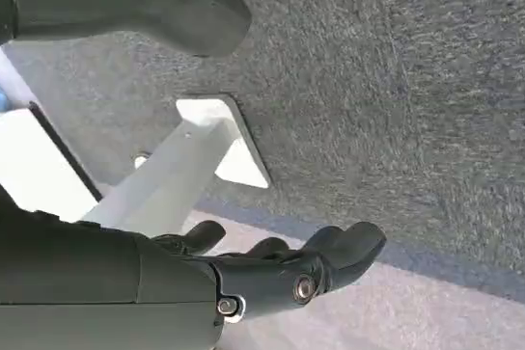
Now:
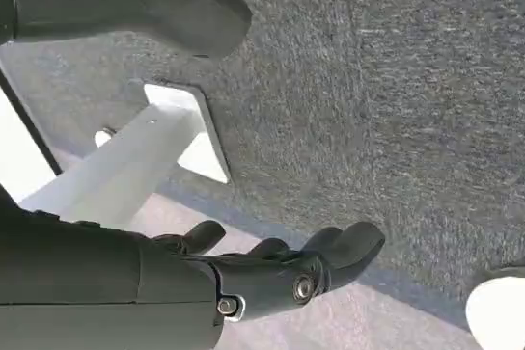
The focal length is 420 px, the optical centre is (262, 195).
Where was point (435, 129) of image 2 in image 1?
[482, 90]
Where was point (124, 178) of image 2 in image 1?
[165, 192]
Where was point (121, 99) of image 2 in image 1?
[156, 121]
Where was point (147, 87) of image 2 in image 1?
[178, 103]
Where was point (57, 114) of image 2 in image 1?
[97, 147]
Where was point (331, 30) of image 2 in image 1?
[356, 6]
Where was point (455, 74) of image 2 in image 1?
[497, 25]
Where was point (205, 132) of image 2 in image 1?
[240, 138]
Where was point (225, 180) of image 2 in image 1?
[265, 185]
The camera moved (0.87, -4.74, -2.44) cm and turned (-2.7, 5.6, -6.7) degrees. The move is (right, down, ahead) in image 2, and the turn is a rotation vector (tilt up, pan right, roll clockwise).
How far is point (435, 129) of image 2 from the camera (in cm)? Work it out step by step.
Match in image 1: (482, 90)
Lens distortion: small
With the camera's turn undone = (482, 90) rotated by (2.7, -5.6, 6.7) degrees = (446, 97)
Disparity in y = 97 − 129 = -32 px
Pixels from centre = 97 − 195 = -98 px
Depth = (focal length × move down − pixels from centre × move ahead) ÷ disparity = (420 × (-4.74) − (-98) × (-2.44)) ÷ (-32) = (-1990.8 − 239.12) ÷ (-32) = -2229.92 ÷ (-32) = 69.7 cm
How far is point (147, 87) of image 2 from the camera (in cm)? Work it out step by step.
Match in image 1: (178, 103)
Lens distortion: small
With the camera's turn undone = (178, 103) rotated by (2.7, -5.6, 6.7) degrees = (146, 68)
Disparity in y = 68 − 87 = -19 px
Pixels from centre = 68 − 195 = -127 px
Depth = (focal length × move down − pixels from centre × move ahead) ÷ disparity = (420 × (-4.74) − (-127) × (-2.44)) ÷ (-19) = (-1990.8 − 309.88) ÷ (-19) = -2300.68 ÷ (-19) = 121.1 cm
